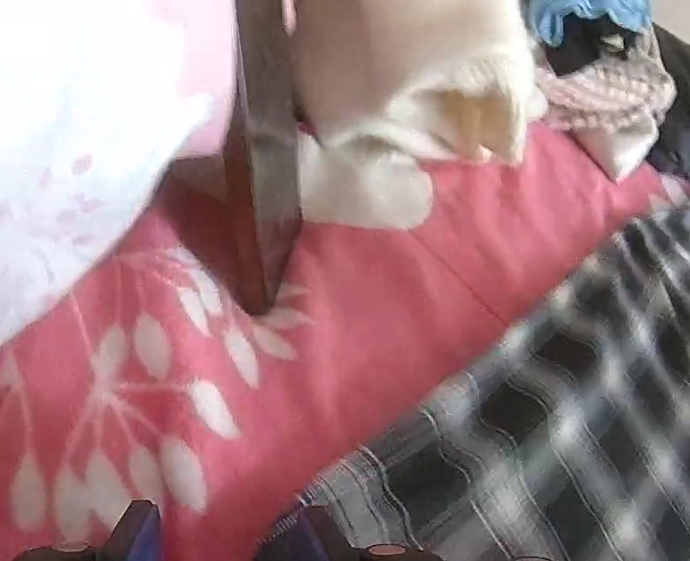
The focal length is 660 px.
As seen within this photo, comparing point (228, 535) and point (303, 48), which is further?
point (303, 48)

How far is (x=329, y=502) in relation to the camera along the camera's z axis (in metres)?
0.183

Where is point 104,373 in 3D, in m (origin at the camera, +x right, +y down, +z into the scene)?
(-0.068, 0.026, 0.181)

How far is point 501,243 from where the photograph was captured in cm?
34.1

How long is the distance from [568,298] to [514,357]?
0.076 m

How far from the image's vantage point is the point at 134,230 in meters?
0.216

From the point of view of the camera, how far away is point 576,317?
32.3 cm

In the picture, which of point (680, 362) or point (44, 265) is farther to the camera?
point (680, 362)

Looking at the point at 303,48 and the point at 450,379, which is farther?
the point at 303,48

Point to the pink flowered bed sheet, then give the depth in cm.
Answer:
(138, 358), 18.8 cm

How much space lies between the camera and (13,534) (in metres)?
0.139

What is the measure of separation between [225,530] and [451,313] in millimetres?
147

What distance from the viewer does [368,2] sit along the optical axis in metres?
0.298

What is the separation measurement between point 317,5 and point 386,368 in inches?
7.33

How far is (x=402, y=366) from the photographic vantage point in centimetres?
24.7

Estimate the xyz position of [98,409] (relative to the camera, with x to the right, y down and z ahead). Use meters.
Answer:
(-0.068, 0.035, 0.173)

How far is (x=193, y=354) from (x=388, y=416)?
0.236 ft

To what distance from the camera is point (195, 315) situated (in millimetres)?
207

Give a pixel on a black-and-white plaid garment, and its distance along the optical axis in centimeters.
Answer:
[625,420], 29.9 centimeters
